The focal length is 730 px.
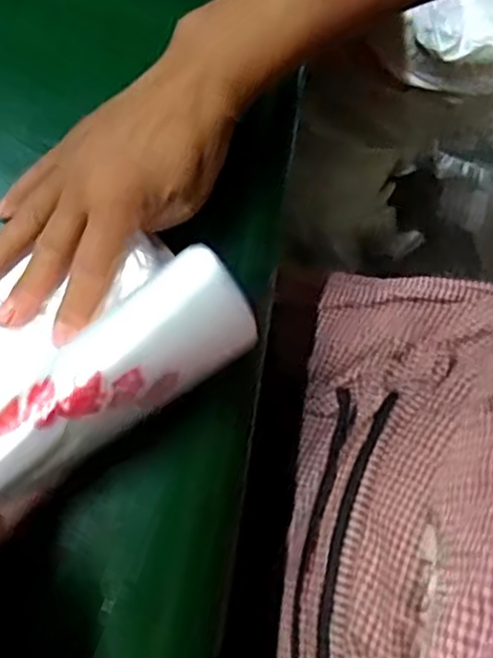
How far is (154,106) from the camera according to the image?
334 millimetres

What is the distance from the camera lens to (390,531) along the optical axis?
1.293ft

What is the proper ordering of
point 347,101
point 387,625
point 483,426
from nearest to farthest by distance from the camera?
point 483,426
point 387,625
point 347,101

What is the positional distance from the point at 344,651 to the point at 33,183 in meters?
0.266

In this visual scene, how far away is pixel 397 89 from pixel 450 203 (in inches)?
18.92

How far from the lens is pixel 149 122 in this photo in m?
0.333

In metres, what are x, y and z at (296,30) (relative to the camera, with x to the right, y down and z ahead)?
(0.024, -0.137, 0.323)

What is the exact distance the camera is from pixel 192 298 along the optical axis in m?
0.317

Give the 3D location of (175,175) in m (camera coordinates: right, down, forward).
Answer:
(-0.033, -0.072, 0.338)

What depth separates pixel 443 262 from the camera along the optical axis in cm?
112.9

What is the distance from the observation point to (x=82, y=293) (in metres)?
0.349

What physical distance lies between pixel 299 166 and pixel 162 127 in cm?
64.9

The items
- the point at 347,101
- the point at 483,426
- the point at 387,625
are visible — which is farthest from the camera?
the point at 347,101

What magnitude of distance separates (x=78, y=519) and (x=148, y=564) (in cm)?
4.4

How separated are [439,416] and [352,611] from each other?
10.2 cm

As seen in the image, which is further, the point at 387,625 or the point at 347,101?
the point at 347,101

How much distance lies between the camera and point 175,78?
1.095 feet

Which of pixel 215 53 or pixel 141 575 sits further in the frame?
pixel 141 575

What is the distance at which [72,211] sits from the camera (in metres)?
0.348

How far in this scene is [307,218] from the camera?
3.396ft

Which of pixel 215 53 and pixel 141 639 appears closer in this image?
pixel 215 53

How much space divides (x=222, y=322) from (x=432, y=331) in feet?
0.751

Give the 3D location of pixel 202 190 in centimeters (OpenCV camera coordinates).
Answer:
(-2.1, -6.8, 35.2)
